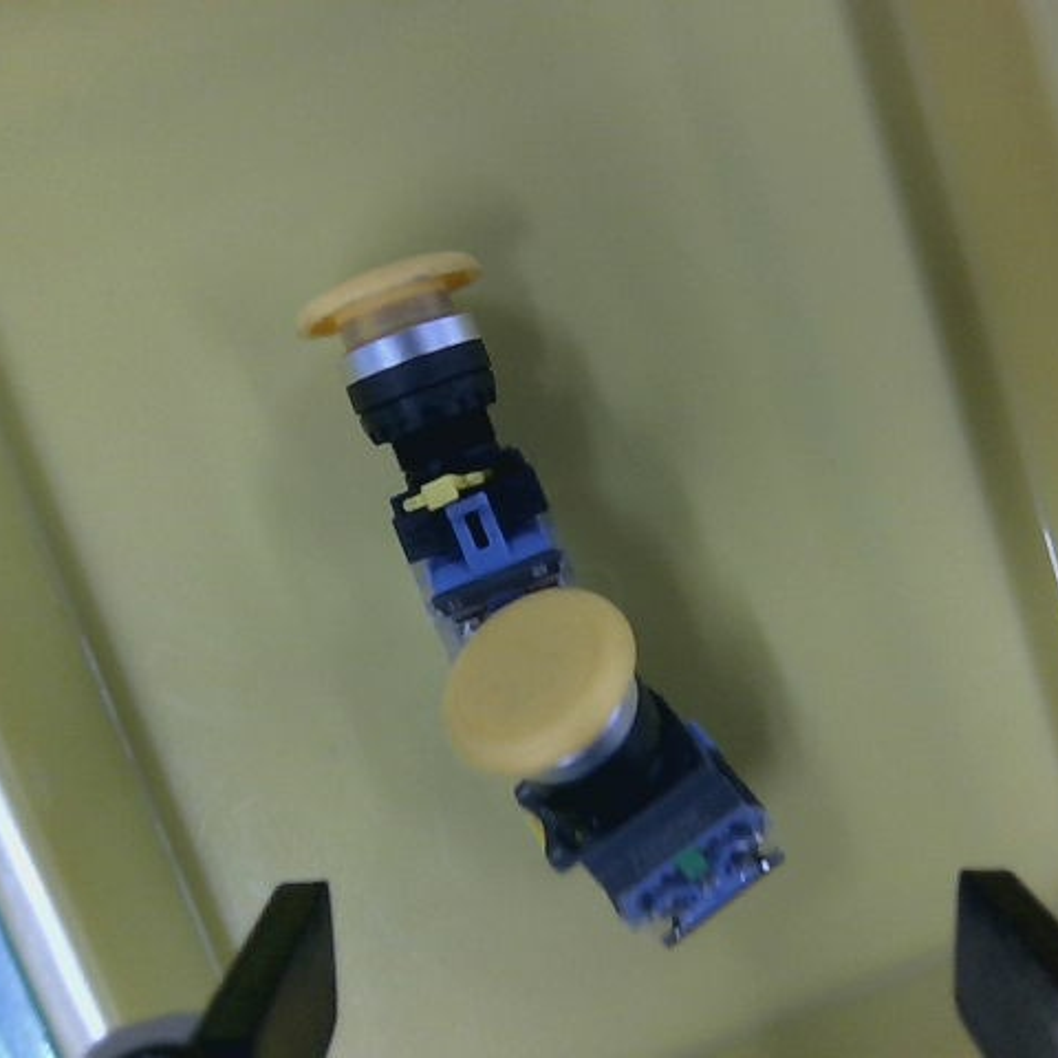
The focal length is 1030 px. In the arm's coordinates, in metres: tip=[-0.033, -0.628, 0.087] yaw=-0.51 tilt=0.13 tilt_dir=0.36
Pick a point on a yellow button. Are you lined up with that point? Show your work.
Yellow button: at (541, 682)
Where the gripper would land: (609, 829)
Offset right in the picture ≈ -0.013 m
Offset up in the picture ≈ 0.030 m
Picture right, in the arm's axes = (cos(yaw), sin(yaw)) = (cos(-0.51), sin(-0.51)) = (0.873, -0.488)
Picture up, in the arm's axes = (-sin(yaw), cos(yaw)) = (0.488, 0.873)
Move = offset right × picture right + offset up × picture up = -0.013 × (0.873, -0.488) + 0.030 × (0.488, 0.873) = (0.003, 0.033) m
Goal = tip + move = (-0.033, -0.628) + (0.003, 0.033) = (-0.030, -0.595) m
Distance to move = √(0.003² + 0.033²) = 0.033 m
Lined up (within 0.02 m)? 0.033 ≥ 0.02, so no
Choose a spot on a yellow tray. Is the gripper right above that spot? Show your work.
Yellow tray: at (818, 303)
Where the gripper would land: (609, 829)
Offset right in the picture ≈ 0.055 m
Offset up in the picture ≈ 0.107 m
Picture right, in the arm's axes = (cos(yaw), sin(yaw)) = (cos(-0.51), sin(-0.51)) = (0.873, -0.488)
Picture up, in the arm's axes = (-sin(yaw), cos(yaw)) = (0.488, 0.873)
Move = offset right × picture right + offset up × picture up = 0.055 × (0.873, -0.488) + 0.107 × (0.488, 0.873) = (0.100, 0.067) m
Goal = tip + move = (-0.033, -0.628) + (0.100, 0.067) = (0.067, -0.561) m
Distance to move = √(0.100² + 0.067²) = 0.120 m
Lined up (within 0.02 m)? 0.120 ≥ 0.02, so no
